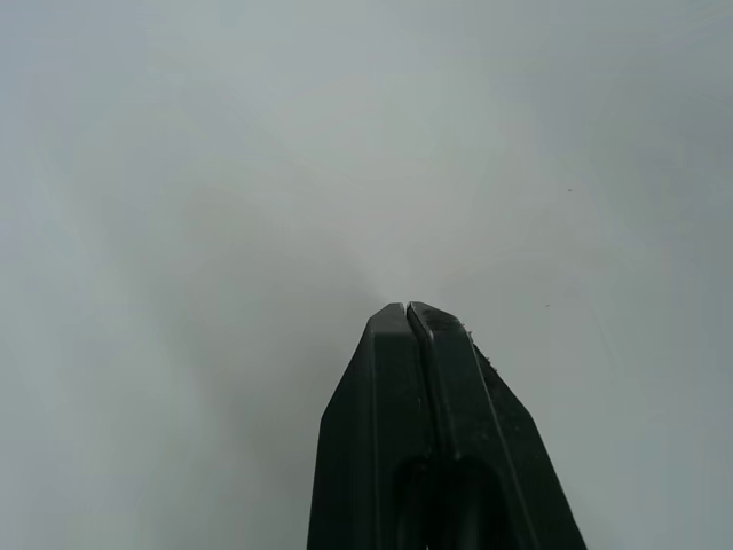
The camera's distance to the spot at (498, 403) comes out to 0.064 meters.
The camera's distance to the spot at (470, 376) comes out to 0.066 meters.
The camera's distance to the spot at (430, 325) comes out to 0.076 meters.
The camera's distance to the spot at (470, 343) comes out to 0.072 meters.
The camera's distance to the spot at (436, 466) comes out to 0.058 meters.
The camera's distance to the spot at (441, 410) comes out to 0.061 meters.
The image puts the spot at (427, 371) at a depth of 0.068 meters.
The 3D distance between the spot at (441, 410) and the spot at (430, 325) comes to 0.017 meters.
